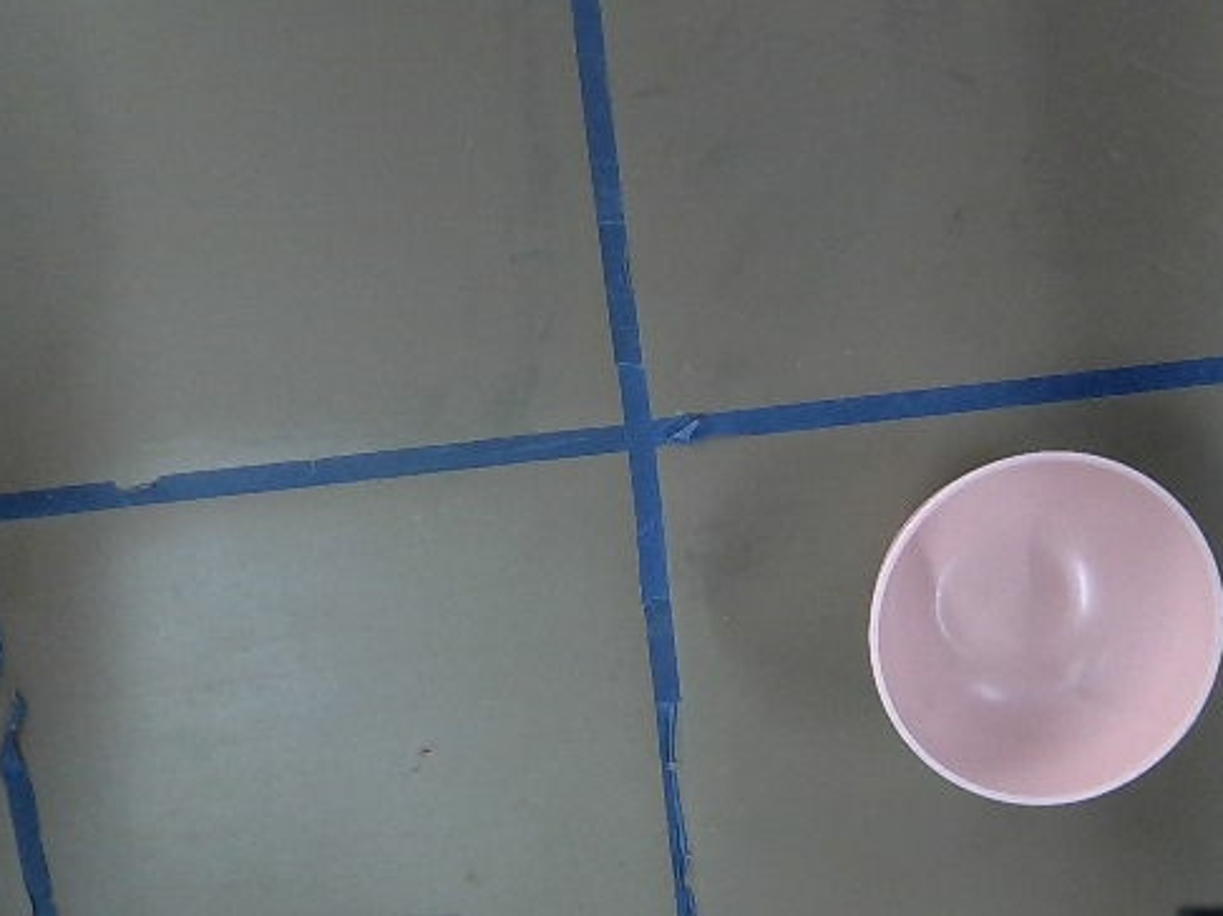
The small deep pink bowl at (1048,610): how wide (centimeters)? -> 12.5
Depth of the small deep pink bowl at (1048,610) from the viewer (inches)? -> 17.3
